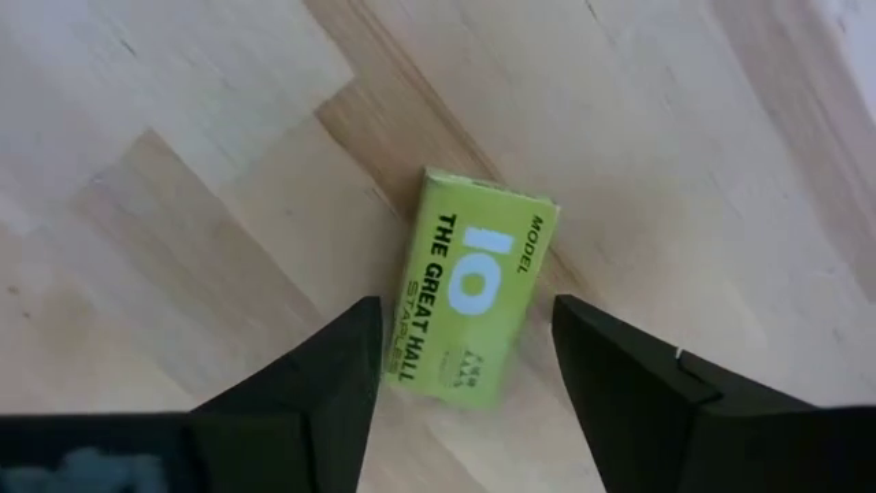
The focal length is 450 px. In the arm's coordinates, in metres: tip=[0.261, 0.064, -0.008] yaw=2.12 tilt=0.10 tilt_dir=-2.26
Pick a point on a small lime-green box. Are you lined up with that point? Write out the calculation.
Small lime-green box: pixel (485, 225)
Going straight down, the gripper lands at: (479, 321)
Error right in the image ≈ 0.000 m
Error up in the image ≈ 0.027 m
Image right, in the arm's axes = (cos(yaw), sin(yaw)) = (cos(2.12), sin(2.12)) = (-0.522, 0.853)
Image up, in the arm's axes = (-sin(yaw), cos(yaw)) = (-0.853, -0.522)
Move = error right · image right + error up · image up = 0.000 · (-0.522, 0.853) + 0.027 · (-0.853, -0.522) = (-0.023, -0.014) m
New position = tip + move = (0.261, 0.064) + (-0.023, -0.014) = (0.238, 0.050) m
Length of the move = √((-0.023)² + (-0.014)²) = 0.027 m
Lined up (within 0.02 m)? 0.027 ≥ 0.02, so no
